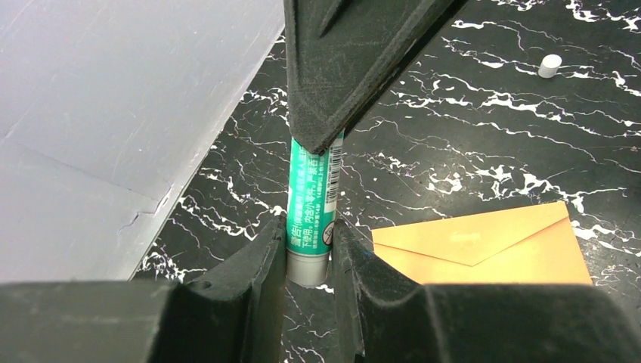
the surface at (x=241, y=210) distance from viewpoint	50.6 cm.
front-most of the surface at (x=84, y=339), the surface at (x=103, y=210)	The surface at (x=84, y=339).
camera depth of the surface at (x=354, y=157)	47.2 cm.
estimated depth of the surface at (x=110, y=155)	46.0 cm.
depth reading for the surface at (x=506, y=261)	36.5 cm.
